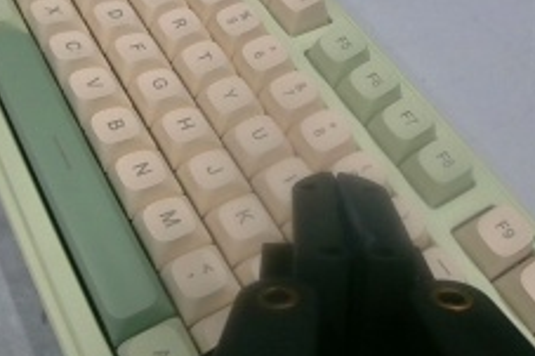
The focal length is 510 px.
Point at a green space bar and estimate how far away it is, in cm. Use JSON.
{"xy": [119, 279], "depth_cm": 13.6}
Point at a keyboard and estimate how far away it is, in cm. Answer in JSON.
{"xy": [175, 78], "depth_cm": 17.2}
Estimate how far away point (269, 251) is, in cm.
9.1
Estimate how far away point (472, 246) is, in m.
0.15
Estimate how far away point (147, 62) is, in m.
0.17
